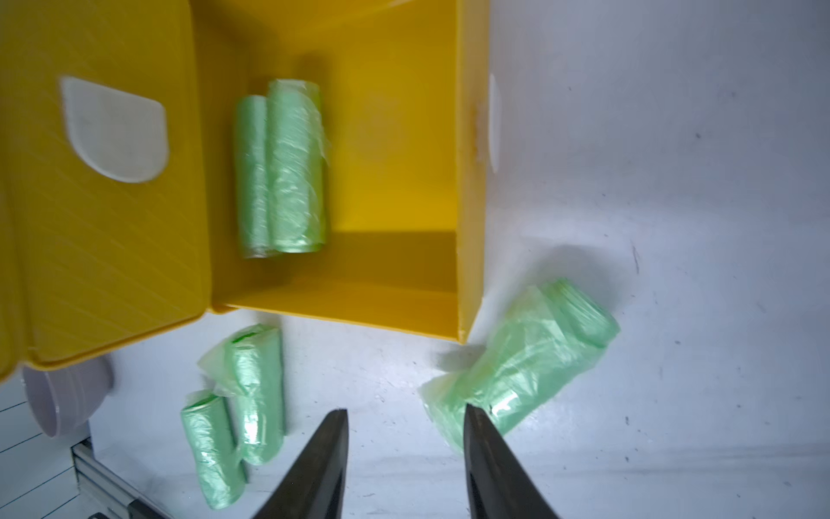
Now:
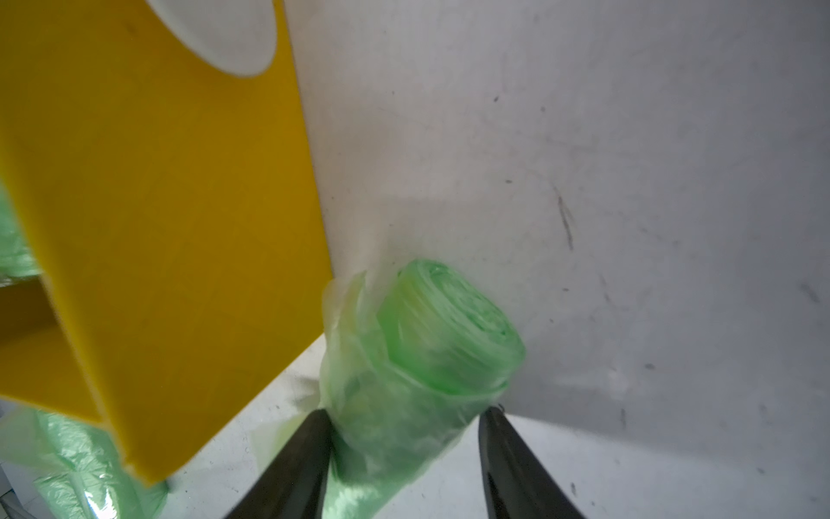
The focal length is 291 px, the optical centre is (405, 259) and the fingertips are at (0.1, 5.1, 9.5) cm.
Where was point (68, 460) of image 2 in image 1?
[243, 387]
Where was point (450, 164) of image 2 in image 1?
[573, 223]
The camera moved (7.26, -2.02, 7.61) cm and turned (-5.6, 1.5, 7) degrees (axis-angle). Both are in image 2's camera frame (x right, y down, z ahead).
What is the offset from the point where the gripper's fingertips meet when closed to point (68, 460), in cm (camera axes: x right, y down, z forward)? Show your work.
Same point in image 1: (243, 387)
Lens distortion: small
Corrected for the turn = (243, 387) rotated by (5.6, -1.5, -7) degrees = (254, 374)
Disparity in x = 254 - 68 = 186 px
Pixels from centre = 254 - 405 = -151 px
Depth = (focal length · move right - pixels from centre · move ahead) / disparity = (291 · 7.26 - (-151) · 7.61) / 186 = (2112.66 - (-1149.11)) / 186 = 3261.77 / 186 = 17.5 cm
Right of the camera ≈ -20.4 cm
Down from the camera ≈ 11.3 cm
From the fingertips = (right, down, depth) - fingertips = (-20.4, 11.3, 17.5) - (0.1, 5.1, 9.5) = (-20.5, 6.2, 8.0) cm
Is that point where the fingertips would close? no
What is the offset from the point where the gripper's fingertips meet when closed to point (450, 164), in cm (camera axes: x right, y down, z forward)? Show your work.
Same point in image 1: (573, 223)
Lens distortion: small
Corrected for the turn = (573, 223) rotated by (5.6, -1.5, -7) degrees = (559, 174)
Disparity in x = 559 - 450 = 109 px
Pixels from centre = 559 - 405 = 154 px
Depth = (focal length · move right - pixels from centre · move ahead) / disparity = (291 · 7.26 - 154 · 7.61) / 109 = (2112.66 - 1171.94) / 109 = 940.72 / 109 = 8.6 cm
Right of the camera ≈ 1.3 cm
Down from the camera ≈ -2.6 cm
From the fingertips = (right, down, depth) - fingertips = (1.3, -2.6, 8.6) - (0.1, 5.1, 9.5) = (1.2, -7.7, -0.9) cm
Is that point where the fingertips would close? no
